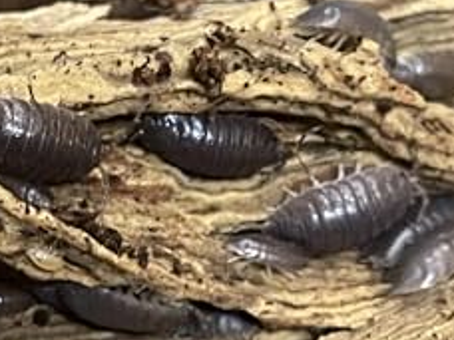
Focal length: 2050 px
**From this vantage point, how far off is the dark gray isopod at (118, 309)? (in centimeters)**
16.9 centimeters

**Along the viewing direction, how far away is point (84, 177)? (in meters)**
0.169 meters

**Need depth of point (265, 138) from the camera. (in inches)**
6.8 inches

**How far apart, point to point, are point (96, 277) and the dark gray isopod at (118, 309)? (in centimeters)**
0.3 centimeters

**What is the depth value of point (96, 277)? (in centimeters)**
16.8 centimeters

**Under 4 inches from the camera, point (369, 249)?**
no

